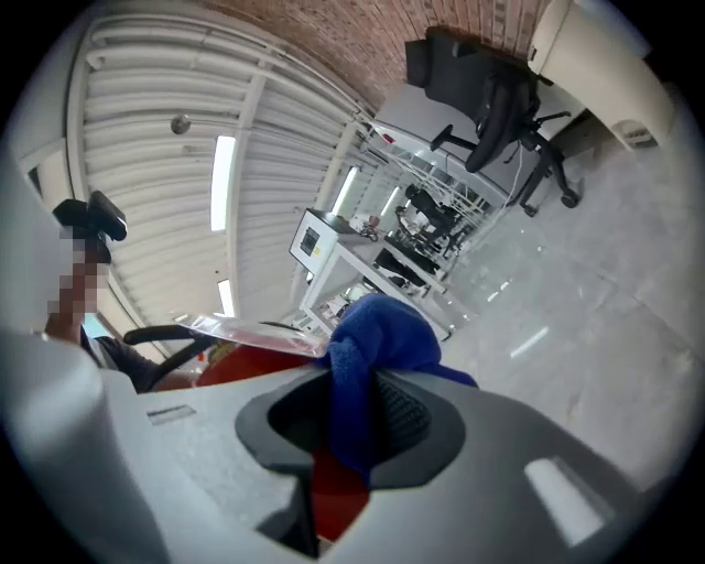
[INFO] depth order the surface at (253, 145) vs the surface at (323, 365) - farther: The surface at (253, 145)
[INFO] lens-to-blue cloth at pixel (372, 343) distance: 8.1 centimetres
